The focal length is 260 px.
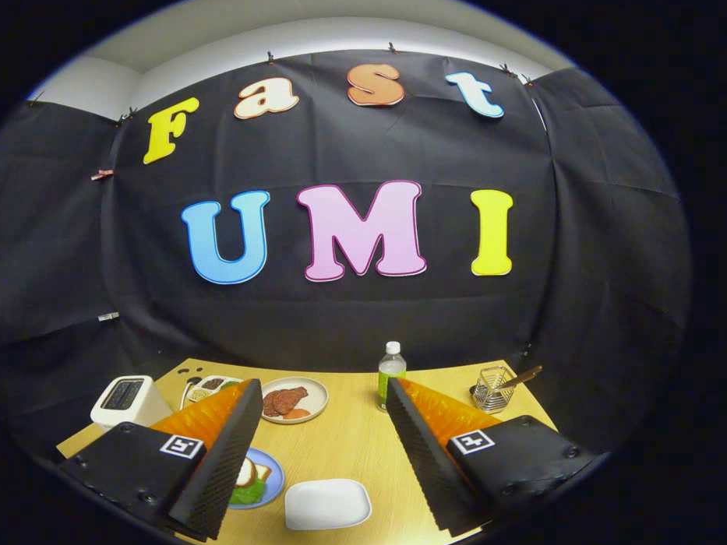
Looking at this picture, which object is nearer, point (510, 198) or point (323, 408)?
point (323, 408)

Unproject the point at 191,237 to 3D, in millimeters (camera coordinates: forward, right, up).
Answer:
(734, -589, 147)

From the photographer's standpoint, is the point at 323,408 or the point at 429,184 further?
the point at 429,184

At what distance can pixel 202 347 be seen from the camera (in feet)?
2.65

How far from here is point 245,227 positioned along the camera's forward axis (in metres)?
0.73

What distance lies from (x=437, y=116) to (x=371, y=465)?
3.554 feet

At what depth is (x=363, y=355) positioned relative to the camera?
2.567 feet

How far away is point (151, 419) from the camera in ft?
0.97

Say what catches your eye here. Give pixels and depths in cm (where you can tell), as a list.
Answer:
- utensil (524, 377): 40.4 cm
- green-labelled bottle (391, 374)
- white rounded tray (327, 504)
- blue plate (273, 482)
- wooden table (358, 451): 39.5 cm
- white toaster (126, 402)

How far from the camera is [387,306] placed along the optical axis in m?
0.76

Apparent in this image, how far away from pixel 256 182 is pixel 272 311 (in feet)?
1.56

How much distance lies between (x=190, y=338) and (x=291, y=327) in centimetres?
46.1

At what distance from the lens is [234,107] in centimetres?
66.4

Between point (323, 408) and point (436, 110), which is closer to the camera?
point (323, 408)

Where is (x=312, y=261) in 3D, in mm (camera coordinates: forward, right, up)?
(739, -150, 36)

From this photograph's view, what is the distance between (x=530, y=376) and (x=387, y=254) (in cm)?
52.6

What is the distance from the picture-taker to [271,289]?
2.473 ft

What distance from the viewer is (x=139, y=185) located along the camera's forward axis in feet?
2.33
